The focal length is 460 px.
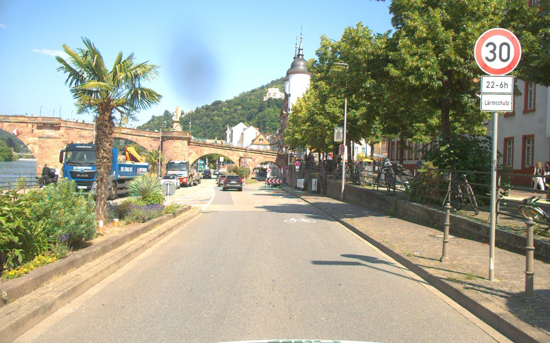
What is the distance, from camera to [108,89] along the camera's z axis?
932 centimetres

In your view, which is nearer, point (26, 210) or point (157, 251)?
point (26, 210)

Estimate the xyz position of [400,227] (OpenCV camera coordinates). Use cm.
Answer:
(317, 146, 1212)

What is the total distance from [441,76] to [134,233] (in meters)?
8.51

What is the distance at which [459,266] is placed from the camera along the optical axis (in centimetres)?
691

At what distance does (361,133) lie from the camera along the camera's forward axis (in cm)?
3031

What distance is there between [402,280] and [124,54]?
7446 mm

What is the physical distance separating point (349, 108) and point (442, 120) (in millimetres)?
14072

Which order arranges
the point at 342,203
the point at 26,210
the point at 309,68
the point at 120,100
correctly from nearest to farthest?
the point at 26,210, the point at 120,100, the point at 342,203, the point at 309,68

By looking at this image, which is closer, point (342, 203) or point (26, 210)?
point (26, 210)

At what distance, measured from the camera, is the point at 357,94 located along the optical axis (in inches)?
624

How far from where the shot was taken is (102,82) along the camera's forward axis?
999cm

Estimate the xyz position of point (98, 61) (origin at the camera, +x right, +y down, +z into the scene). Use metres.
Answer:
(-3.73, -2.12, 9.54)

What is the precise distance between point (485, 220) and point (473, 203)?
131 centimetres

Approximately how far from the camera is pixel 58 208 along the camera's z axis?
23.7 ft

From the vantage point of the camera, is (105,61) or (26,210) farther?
(105,61)

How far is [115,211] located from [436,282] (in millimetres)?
8633

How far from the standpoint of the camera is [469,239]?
10.0 meters

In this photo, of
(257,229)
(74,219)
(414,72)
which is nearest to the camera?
(74,219)

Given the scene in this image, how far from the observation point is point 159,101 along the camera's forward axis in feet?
35.1

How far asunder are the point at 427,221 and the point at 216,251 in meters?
6.84

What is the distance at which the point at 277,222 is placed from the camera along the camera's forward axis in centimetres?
1410

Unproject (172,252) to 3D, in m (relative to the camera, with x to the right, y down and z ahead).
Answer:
(-2.02, 1.51, 8.73)
